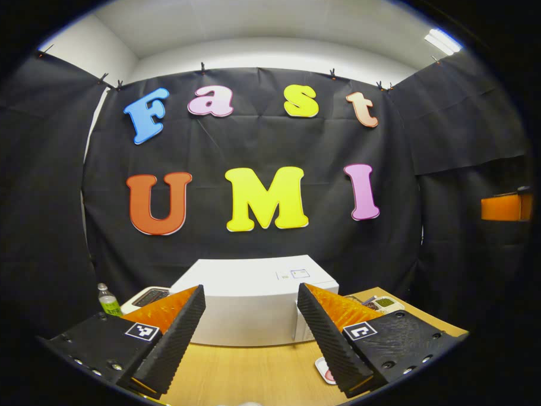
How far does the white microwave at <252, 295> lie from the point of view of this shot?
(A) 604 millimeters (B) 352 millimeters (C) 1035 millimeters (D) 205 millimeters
B

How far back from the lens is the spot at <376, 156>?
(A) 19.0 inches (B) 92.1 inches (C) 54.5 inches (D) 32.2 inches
D

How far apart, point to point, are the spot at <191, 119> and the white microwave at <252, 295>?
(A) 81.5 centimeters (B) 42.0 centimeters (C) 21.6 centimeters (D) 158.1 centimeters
A

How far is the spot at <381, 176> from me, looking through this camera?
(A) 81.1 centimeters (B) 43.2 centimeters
A

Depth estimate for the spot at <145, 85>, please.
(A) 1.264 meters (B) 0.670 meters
B

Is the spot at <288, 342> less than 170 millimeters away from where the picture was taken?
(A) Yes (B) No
B

